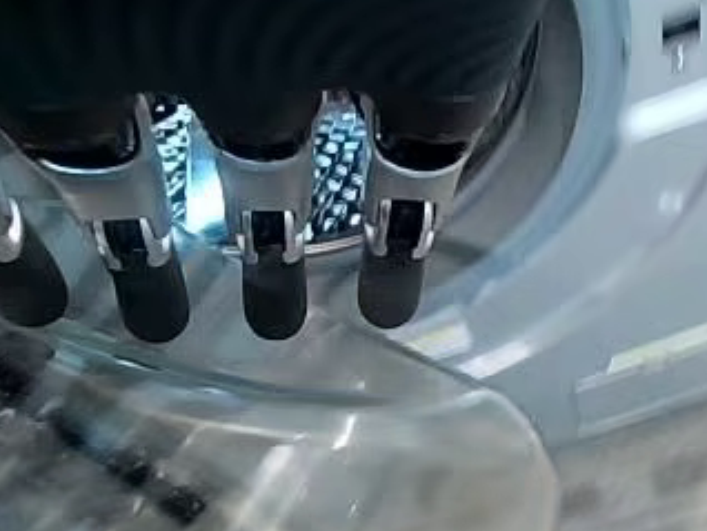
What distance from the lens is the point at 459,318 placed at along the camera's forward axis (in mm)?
430

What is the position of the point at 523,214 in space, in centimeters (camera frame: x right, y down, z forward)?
(9.3, -2.8, 37.9)

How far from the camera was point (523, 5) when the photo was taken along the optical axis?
75 millimetres

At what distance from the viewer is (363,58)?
7.3 cm

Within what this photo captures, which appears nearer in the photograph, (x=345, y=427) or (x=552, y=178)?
(x=345, y=427)

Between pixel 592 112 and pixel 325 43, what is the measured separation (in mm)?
289

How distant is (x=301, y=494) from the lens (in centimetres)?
20.1

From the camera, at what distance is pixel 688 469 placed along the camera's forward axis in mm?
551

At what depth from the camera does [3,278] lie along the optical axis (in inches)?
4.99

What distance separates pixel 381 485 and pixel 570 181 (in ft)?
0.688

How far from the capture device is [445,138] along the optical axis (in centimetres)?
9.3

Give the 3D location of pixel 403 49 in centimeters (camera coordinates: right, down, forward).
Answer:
(0.5, -2.2, 7.3)

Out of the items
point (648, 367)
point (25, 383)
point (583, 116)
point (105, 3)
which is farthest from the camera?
point (648, 367)

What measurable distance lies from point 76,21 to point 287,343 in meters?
0.156

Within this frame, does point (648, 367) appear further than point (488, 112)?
Yes

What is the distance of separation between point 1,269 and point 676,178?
33.4cm

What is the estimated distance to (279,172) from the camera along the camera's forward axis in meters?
0.119

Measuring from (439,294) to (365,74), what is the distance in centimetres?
34.6

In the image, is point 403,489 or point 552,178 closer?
point 403,489

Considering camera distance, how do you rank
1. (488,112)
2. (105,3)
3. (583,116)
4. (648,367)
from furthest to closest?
(648,367)
(583,116)
(488,112)
(105,3)

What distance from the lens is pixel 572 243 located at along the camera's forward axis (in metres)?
0.394

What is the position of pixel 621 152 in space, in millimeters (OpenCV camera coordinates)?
(135, -57, 346)

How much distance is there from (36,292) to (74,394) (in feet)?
0.065
